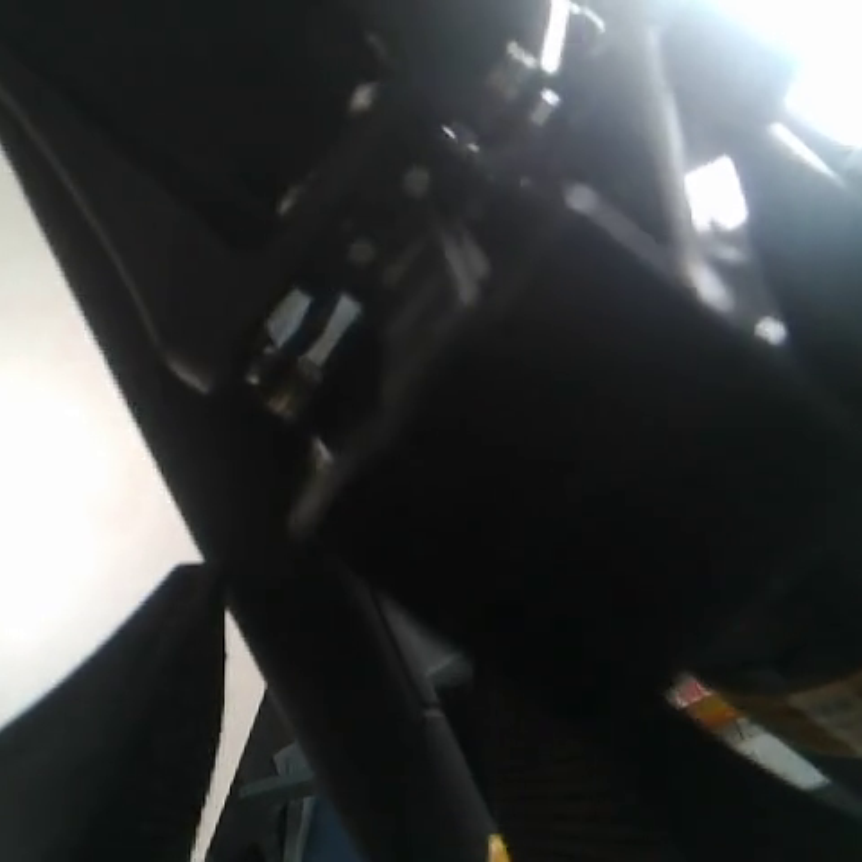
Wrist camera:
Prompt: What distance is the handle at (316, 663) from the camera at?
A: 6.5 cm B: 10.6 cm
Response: B: 10.6 cm

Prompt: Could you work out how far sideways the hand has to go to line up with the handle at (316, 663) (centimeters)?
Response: 0.5 cm to the left.

